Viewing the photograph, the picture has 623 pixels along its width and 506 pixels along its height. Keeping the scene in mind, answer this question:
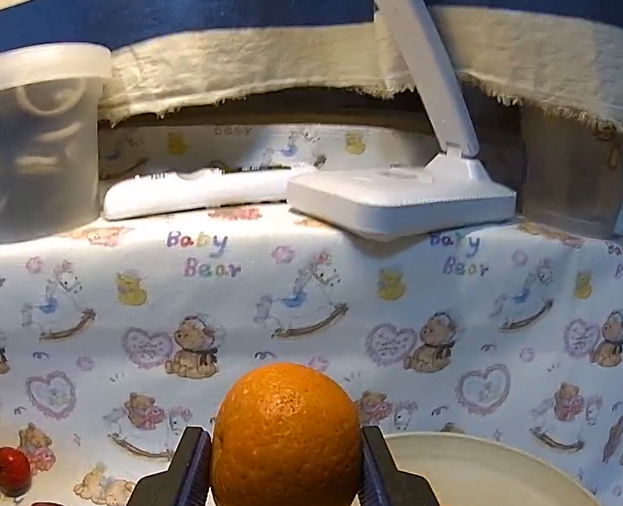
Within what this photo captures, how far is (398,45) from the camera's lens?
235mm

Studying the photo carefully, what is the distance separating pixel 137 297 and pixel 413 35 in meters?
0.207

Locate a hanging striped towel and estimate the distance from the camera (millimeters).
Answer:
[69, 9], 239 millimeters

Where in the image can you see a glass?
[577, 180]

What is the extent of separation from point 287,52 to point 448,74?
4.55 inches

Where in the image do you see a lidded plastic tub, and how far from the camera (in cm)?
[34, 144], 20.0 cm

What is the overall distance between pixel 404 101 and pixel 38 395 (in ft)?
1.113

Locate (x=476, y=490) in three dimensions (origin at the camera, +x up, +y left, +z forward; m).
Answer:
(-0.132, -0.098, 0.211)

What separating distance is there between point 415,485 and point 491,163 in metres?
0.251

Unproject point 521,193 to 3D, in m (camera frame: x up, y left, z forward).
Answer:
(0.047, -0.150, 0.287)

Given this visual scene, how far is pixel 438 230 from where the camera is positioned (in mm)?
225

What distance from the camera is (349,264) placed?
0.218 m

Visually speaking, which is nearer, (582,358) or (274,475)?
(274,475)

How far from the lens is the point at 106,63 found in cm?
22.5

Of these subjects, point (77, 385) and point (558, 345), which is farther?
point (558, 345)

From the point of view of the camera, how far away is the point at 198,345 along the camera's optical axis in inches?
8.70

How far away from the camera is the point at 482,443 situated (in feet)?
0.748

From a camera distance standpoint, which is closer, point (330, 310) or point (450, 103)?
point (330, 310)

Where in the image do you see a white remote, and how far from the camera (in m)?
(183, 190), 0.252 m

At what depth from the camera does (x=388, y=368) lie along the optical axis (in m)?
0.236

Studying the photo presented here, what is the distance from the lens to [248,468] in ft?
0.301
